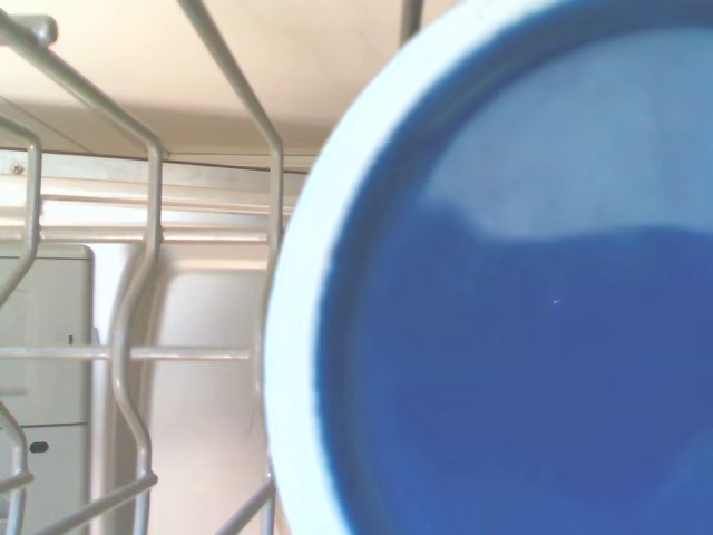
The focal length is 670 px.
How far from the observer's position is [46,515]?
0.38m

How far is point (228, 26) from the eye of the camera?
0.37 metres

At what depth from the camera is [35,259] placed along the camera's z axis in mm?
386

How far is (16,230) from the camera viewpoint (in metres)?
0.39

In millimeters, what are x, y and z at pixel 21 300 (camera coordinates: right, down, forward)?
(-195, 16, 381)

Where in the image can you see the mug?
(501,323)

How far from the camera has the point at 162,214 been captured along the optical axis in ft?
1.40

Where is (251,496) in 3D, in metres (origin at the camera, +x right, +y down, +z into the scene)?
(-0.077, 0.151, 0.450)

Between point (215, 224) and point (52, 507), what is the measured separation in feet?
0.63

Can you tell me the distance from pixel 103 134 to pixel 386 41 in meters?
0.24

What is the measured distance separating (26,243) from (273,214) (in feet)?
0.49

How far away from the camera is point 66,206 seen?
1.311 ft

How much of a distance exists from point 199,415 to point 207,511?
0.06 meters

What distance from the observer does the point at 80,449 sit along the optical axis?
0.39 meters

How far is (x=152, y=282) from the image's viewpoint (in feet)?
1.41
